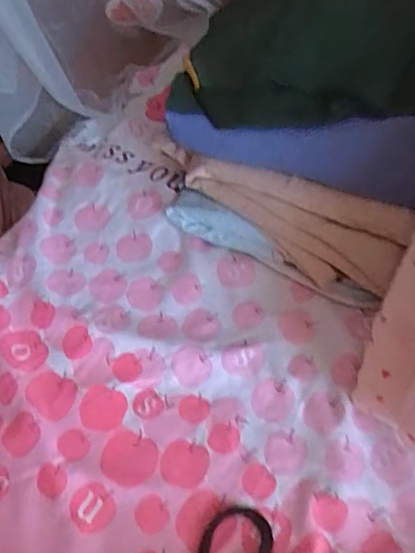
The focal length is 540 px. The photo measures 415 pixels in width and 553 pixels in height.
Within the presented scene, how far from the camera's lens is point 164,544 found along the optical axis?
423 mm

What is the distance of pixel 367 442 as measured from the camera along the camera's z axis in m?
0.46

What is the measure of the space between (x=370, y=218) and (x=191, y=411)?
23.9 cm

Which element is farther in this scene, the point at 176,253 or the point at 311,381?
the point at 176,253

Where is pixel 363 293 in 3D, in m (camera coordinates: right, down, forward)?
(0.148, 0.017, 0.511)

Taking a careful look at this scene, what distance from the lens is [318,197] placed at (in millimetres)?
505

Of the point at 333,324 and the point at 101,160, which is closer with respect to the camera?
the point at 333,324

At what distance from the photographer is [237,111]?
50.7 centimetres

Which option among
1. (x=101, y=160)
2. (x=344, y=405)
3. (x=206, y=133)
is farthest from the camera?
(x=101, y=160)

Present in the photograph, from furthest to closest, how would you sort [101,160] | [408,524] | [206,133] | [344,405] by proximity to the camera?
[101,160]
[206,133]
[344,405]
[408,524]

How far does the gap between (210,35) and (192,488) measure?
1.613 ft

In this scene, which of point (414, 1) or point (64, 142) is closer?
point (414, 1)

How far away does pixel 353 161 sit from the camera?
531 millimetres

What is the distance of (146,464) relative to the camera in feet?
1.49

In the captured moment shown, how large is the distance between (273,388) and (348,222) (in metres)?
0.17

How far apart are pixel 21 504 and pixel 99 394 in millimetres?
111

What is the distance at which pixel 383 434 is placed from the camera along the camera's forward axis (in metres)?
0.46

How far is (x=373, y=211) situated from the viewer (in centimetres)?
49.5

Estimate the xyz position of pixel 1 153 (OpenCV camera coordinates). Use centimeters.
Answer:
(-55.4, -33.0, 145.7)

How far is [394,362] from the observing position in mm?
431

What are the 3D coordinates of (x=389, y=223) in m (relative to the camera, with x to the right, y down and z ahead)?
(0.164, -0.048, 0.490)

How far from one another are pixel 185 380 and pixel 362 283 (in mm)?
189

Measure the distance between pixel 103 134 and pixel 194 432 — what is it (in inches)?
16.02
